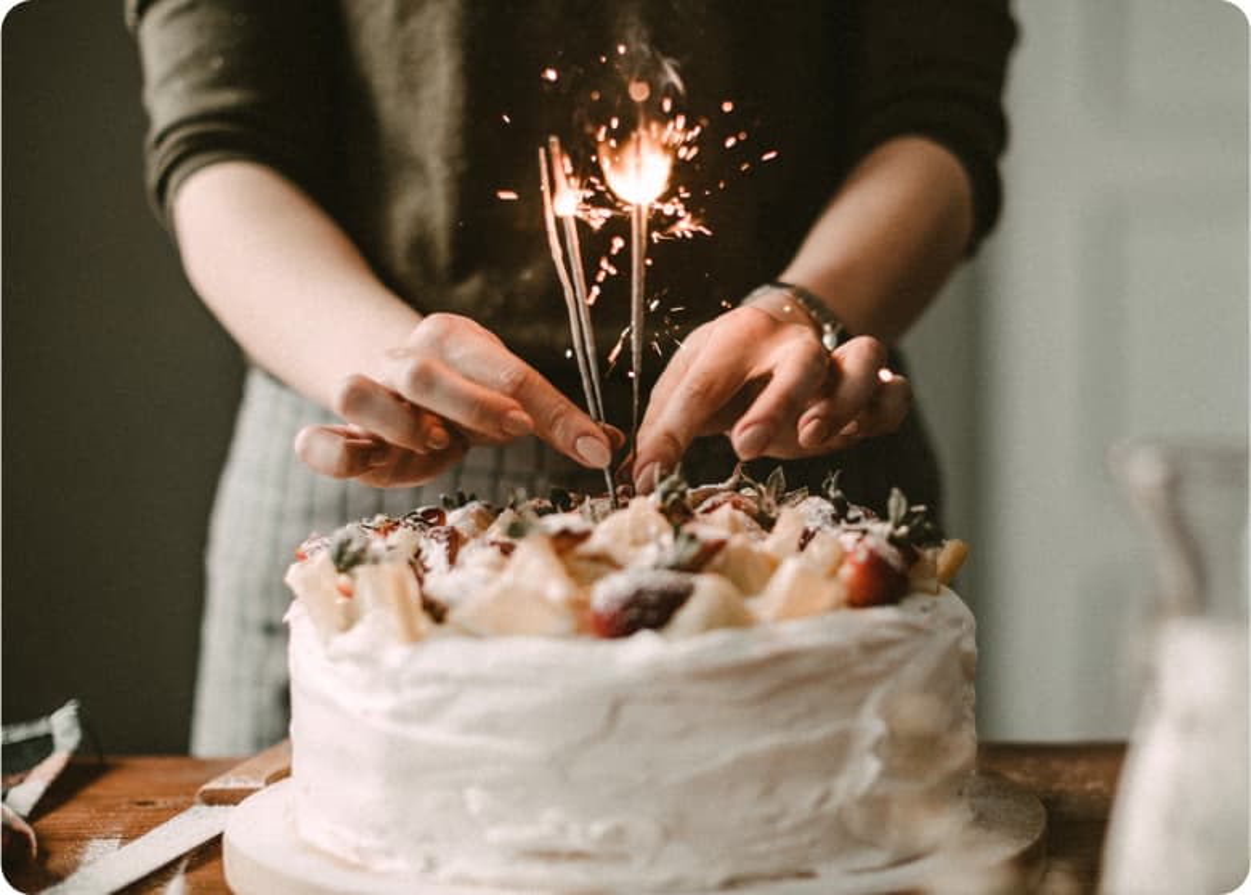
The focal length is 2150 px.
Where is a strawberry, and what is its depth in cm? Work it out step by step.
Pixel: (637, 600)
Edges: (587, 619), (693, 583)
Size in the image = √((693 − 587)² + (619 − 583)²) = 112 px
Actual size ≈ 3.1 cm
Depth = focal length × actual size ÷ size in the image = 2150 × 3.1 ÷ 112 = 59.5 cm
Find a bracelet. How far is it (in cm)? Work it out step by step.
Pixel: (801, 310)
Edges: (756, 287), (846, 334)
Size in the image = √((846 − 756)² + (334 − 287)²) = 102 px
Actual size ≈ 3.8 cm
Depth = focal length × actual size ÷ size in the image = 2150 × 3.8 ÷ 102 = 80.1 cm
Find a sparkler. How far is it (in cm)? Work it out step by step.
Pixel: (571, 284)
Edges: (549, 140), (613, 506)
Size in the image = √((613 − 549)² + (506 − 140)²) = 372 px
Actual size ≈ 14.4 cm
Depth = focal length × actual size ÷ size in the image = 2150 × 14.4 ÷ 372 = 83.2 cm
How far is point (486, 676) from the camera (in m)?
0.606
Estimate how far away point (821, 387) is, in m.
0.756
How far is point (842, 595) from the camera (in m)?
0.627
